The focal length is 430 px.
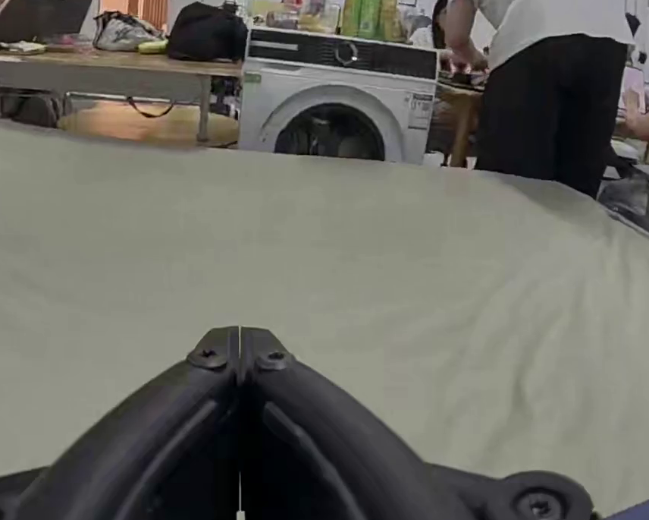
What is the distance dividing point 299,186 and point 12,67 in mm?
1074

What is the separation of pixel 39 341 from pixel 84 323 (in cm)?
4.5

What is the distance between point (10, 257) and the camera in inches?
15.10

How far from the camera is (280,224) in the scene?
0.60m

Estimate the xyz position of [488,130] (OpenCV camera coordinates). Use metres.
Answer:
(0.459, -0.324, 1.103)

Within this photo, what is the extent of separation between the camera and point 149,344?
0.34 meters

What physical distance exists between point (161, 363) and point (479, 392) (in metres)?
0.26

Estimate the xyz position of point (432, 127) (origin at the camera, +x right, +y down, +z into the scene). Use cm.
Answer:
(35.7, -40.5, 132.2)

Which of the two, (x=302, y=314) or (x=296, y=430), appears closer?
(x=296, y=430)

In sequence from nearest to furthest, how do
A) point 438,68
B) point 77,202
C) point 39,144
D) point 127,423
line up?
point 127,423, point 77,202, point 39,144, point 438,68

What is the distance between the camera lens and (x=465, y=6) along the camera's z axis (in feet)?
3.97

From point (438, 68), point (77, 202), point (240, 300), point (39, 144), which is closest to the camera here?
point (240, 300)

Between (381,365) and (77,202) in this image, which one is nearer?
(381,365)

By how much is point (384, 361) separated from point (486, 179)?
73.8cm

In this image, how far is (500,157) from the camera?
3.570ft

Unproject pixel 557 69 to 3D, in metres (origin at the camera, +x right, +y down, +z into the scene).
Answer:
(0.610, -0.427, 0.928)

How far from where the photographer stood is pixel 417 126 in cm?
125.9

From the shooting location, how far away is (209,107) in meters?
1.22

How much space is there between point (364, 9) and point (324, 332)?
3.404 ft

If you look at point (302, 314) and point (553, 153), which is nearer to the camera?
point (302, 314)

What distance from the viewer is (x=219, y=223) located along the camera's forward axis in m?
0.56

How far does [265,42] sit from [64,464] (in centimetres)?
123.2

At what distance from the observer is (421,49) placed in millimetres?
1152
